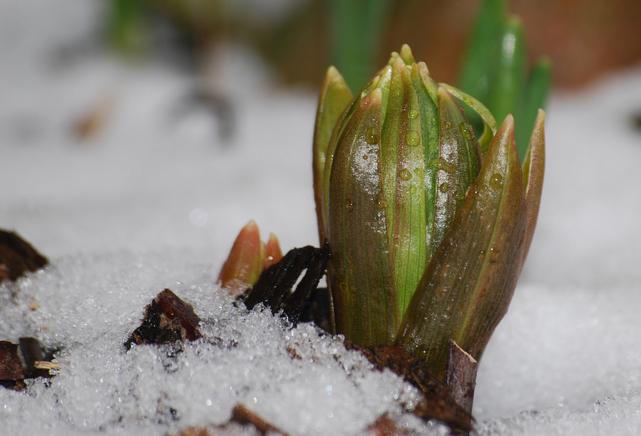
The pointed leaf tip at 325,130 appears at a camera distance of 13.6 centimeters.
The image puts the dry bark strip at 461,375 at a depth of 12.4 centimeters.
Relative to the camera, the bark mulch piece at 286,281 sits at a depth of 13.4 centimeters.
